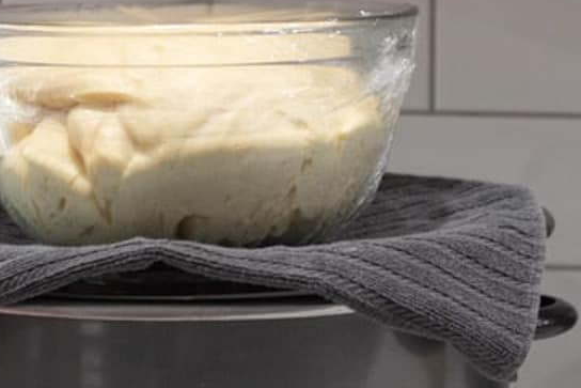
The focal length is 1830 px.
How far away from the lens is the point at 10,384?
84 centimetres

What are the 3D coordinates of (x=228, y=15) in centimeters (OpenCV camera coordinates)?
(-3, -10, 99)

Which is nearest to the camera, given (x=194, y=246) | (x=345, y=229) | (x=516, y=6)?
(x=194, y=246)

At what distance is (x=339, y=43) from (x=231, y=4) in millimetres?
166

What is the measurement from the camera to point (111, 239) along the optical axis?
89cm

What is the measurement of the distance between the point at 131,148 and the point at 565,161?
0.43 metres

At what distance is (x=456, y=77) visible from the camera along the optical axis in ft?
3.99

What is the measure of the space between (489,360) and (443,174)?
382 mm

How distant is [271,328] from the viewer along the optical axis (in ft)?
2.70

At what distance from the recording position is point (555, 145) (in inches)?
47.7

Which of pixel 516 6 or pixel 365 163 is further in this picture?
pixel 516 6

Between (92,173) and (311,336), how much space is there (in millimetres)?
136

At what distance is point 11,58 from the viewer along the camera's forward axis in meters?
0.91

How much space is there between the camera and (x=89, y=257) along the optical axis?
2.66 feet

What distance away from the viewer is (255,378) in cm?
82

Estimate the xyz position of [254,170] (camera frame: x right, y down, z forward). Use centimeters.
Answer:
(-2, -1, 87)

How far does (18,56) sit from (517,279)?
0.27 m

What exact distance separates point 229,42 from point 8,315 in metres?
0.17

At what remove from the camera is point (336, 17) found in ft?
2.99

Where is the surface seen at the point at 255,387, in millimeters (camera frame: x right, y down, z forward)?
(-16, 87, 824)

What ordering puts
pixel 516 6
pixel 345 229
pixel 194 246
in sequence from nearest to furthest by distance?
1. pixel 194 246
2. pixel 345 229
3. pixel 516 6

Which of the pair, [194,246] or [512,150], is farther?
[512,150]

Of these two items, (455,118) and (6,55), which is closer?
(6,55)
